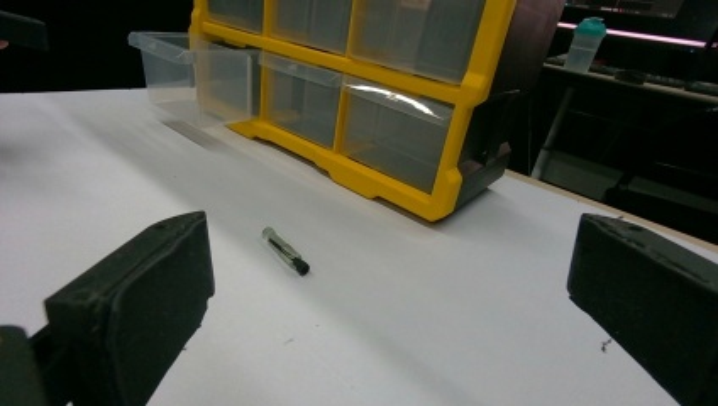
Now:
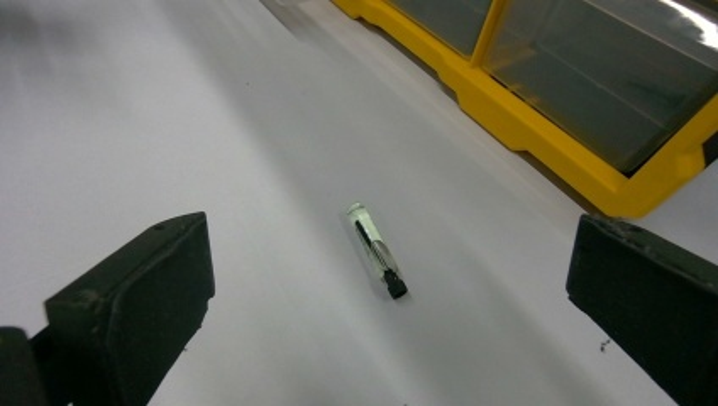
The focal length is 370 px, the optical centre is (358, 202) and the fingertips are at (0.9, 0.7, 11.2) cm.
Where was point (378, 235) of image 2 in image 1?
[285, 242]
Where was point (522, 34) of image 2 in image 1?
[363, 136]
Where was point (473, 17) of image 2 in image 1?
[330, 126]
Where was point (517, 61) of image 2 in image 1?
[364, 150]
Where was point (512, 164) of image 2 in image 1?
[371, 206]
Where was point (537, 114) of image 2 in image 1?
[380, 173]
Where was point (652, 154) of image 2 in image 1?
[435, 177]
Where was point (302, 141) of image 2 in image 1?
[222, 203]
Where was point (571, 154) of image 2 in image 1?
[401, 189]
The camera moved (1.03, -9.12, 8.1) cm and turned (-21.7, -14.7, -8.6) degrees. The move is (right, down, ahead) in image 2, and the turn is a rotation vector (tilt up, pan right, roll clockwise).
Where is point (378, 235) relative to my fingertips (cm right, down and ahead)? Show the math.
Same point in image 1: (285, 242)
Lens distortion: small
With the camera's turn undone = (285, 242) rotated by (21.7, 14.7, 8.6) degrees = (386, 95)
Disparity in y = 95 - 235 = -140 px
Pixels from centre = 95 - 202 = -107 px
Depth = (focal length × move down - pixels from centre × move ahead) / disparity = (370 × (-9.12) - (-107) × 8.1) / (-140) = (-3374.4 - (-866.7)) / (-140) = -2507.7 / (-140) = 17.9 cm
Right of the camera = (x - centre x) × depth / focal length = (378 - 358) × 17.9 / 370 = 1.0 cm
Down from the camera = (y - centre y) × depth / focal length = (235 - 202) × 17.9 / 370 = 1.6 cm
From the fingertips = (right, down, depth) - fingertips = (1.0, 1.6, 17.9) - (0.9, 0.7, 11.2) = (0.1, 0.9, 6.7) cm
Would the fingertips close on that exact spot? no
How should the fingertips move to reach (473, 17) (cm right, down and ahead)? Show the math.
Same point in image 1: (330, 126)
Lens distortion: small
With the camera's turn undone = (330, 126) rotated by (21.7, 14.7, 8.6) degrees = (456, -41)
Disparity in y = -41 - 17 = -58 px
Pixels from centre = -41 - 202 = -243 px
Depth = (focal length × move down - pixels from centre × move ahead) / disparity = (370 × (-9.12) - (-243) × 8.1) / (-58) = (-3374.4 - (-1968.3)) / (-58) = -1406.1 / (-58) = 24.2 cm
Right of the camera ≈ 7.6 cm
Down from the camera ≈ -12.3 cm
From the fingertips = (right, down, depth) - fingertips = (7.6, -12.3, 24.2) - (0.9, 0.7, 11.2) = (6.7, -13.0, 13.0) cm
Would the fingertips close on that exact spot? no
